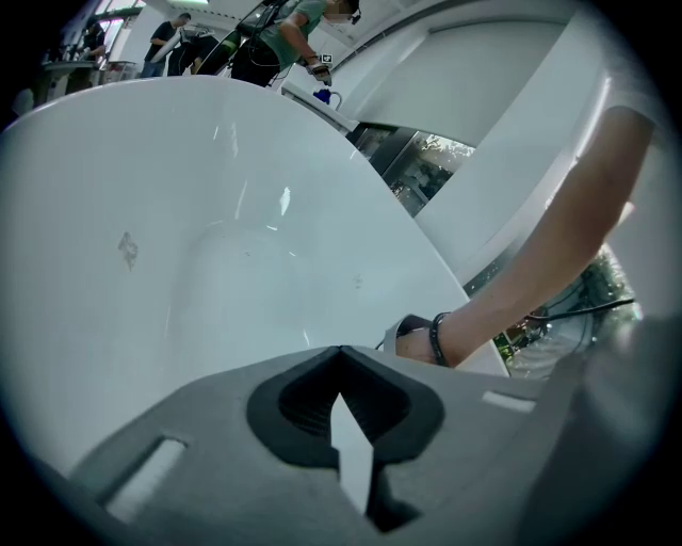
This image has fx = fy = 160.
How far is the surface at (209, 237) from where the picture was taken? ~48.3 cm
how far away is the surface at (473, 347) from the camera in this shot ~14.0 cm
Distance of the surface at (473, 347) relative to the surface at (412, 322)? ~9.8 cm
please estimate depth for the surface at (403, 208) ~42.1 cm
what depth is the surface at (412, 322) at ~23.2 cm
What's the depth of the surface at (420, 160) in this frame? ~102.2 cm
